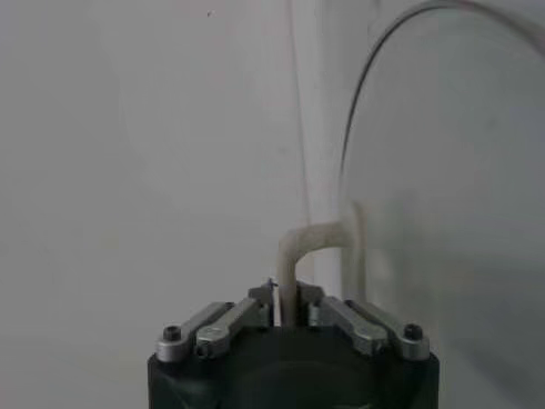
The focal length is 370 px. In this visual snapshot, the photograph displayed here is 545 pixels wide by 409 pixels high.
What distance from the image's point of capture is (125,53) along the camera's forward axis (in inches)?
20.57

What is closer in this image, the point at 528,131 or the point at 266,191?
the point at 528,131

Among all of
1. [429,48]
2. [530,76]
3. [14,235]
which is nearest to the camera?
[530,76]

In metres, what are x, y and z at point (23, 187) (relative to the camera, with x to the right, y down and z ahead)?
(-0.347, -0.024, 0.496)

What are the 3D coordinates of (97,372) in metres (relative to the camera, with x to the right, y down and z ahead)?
(-0.243, 0.233, 0.494)

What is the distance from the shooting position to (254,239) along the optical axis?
531mm

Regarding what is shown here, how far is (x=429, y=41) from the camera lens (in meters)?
0.189

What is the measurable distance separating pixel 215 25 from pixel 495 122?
0.493 metres

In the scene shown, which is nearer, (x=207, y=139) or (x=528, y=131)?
(x=528, y=131)

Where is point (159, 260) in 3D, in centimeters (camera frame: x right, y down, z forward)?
(-16.1, 7.9, 51.3)

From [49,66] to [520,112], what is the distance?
0.579 m

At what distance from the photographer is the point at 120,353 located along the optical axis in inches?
19.66

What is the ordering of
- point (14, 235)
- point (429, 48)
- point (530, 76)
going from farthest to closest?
1. point (14, 235)
2. point (429, 48)
3. point (530, 76)

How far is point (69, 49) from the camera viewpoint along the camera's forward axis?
1.684ft

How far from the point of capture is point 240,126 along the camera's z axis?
0.537m

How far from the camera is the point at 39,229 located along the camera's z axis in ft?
1.625

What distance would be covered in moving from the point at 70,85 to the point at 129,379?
0.423 meters

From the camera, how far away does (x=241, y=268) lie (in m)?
0.527

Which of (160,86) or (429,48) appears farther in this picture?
(160,86)

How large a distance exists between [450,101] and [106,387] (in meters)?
0.541

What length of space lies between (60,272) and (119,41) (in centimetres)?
33.9

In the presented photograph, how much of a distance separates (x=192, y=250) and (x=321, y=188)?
0.670 feet

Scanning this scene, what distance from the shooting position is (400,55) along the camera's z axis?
22.2cm
